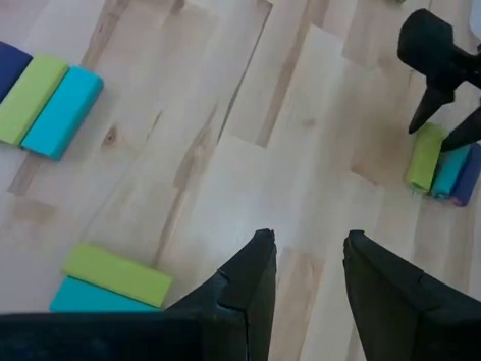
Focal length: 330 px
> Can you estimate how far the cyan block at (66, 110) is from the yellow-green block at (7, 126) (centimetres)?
approx 4.0 centimetres
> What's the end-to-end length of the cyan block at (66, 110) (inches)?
Roughly 3.0 inches at its longest.
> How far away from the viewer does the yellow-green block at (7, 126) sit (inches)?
Its depth is about 9.5 inches.
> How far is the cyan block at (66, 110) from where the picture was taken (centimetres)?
About 25.5 centimetres.
